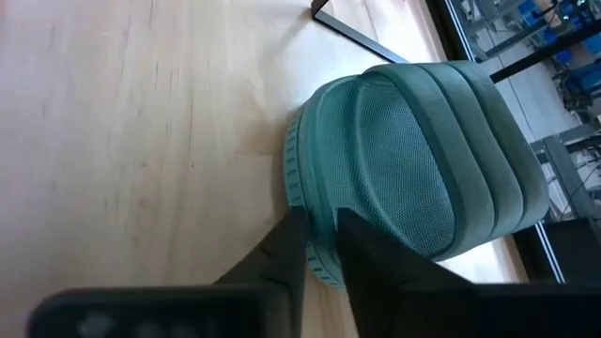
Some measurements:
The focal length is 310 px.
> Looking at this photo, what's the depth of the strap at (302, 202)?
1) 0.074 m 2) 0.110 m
2
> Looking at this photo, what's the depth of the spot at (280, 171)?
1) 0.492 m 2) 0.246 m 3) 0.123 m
3
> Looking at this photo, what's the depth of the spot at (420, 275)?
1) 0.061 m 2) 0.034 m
1
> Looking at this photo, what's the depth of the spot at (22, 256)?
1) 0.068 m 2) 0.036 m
1
